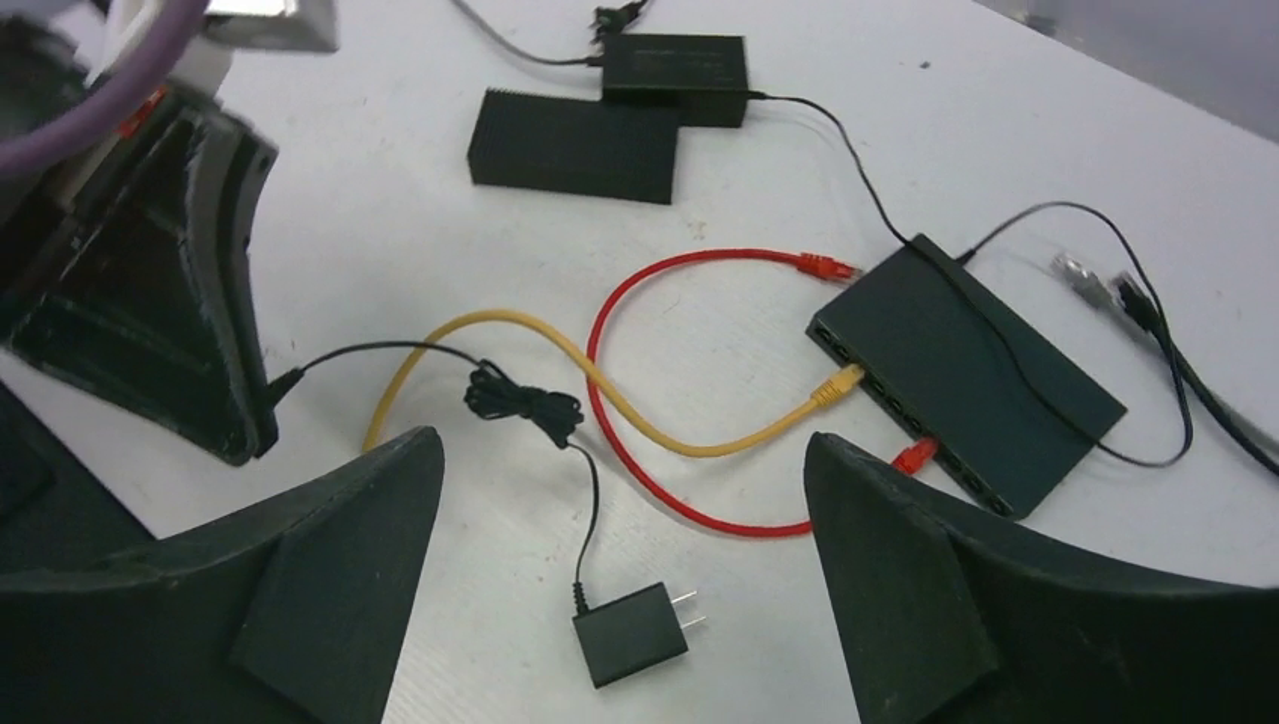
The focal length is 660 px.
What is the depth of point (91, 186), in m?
0.199
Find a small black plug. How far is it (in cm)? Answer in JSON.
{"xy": [628, 629], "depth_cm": 31.7}
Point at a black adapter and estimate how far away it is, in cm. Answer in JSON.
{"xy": [673, 71], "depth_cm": 46.0}
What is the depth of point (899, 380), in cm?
37.6
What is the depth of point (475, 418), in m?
0.384
